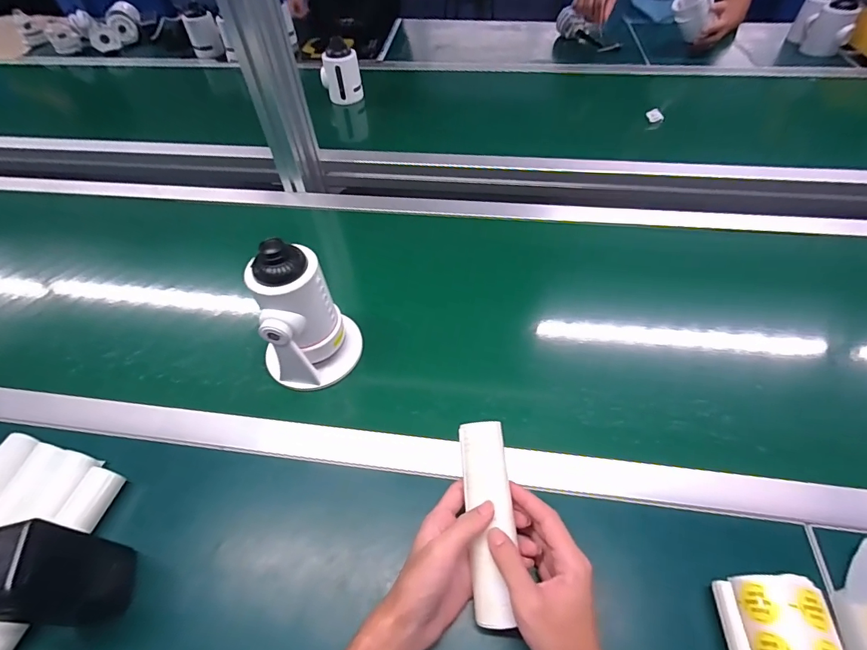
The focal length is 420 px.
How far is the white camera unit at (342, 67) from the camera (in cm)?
100.5
